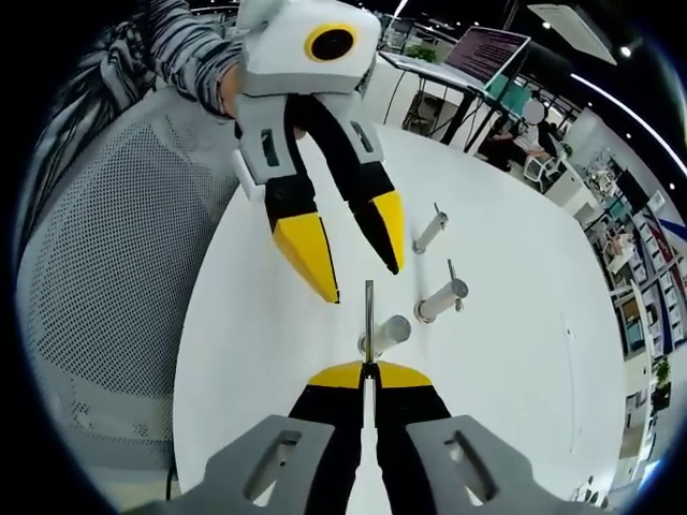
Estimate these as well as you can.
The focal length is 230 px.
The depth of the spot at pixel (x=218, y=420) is 13 cm.
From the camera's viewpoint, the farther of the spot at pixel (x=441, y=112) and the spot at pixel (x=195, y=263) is the spot at pixel (x=441, y=112).
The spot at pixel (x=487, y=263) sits 30 cm from the camera.
